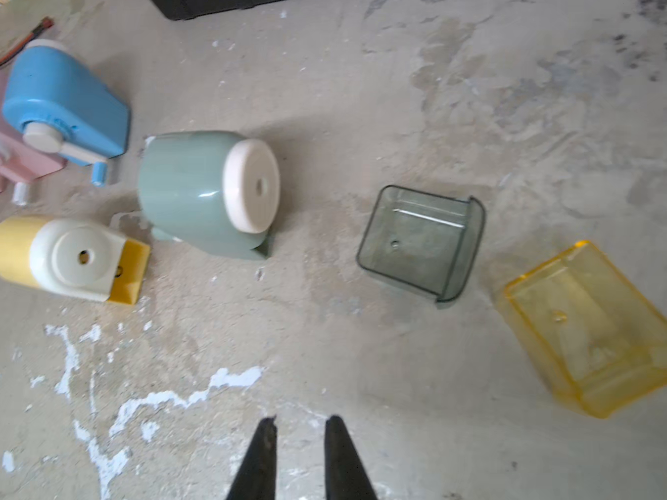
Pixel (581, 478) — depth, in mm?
170 mm

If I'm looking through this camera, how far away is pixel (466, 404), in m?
0.187 m

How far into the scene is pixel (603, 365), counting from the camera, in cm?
17.9 cm

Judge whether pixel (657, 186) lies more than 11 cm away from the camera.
yes

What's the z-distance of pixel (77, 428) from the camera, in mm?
237 mm

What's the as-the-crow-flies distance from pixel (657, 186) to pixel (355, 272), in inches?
6.5 in

